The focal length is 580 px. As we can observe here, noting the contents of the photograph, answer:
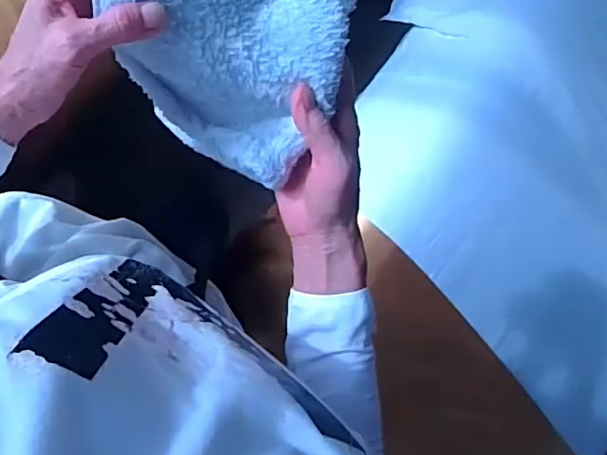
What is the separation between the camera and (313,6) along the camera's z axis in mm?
328

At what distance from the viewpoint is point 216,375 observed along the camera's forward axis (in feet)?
0.86

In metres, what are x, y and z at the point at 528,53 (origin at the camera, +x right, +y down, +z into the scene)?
(0.482, -0.330, 1.101)

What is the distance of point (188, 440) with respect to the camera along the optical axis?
8.24 inches

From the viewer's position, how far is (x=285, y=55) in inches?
13.62

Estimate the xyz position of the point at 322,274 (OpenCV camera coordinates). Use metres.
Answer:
(0.014, 0.034, 0.414)

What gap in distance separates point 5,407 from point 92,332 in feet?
0.23

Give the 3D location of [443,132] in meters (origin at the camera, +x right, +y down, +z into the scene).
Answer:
(0.263, -0.165, 1.040)

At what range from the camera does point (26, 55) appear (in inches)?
11.14

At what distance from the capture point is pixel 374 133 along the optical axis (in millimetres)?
1046

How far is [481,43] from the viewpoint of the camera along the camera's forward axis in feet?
3.59

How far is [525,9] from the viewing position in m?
1.11

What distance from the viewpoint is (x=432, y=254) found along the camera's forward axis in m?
1.01
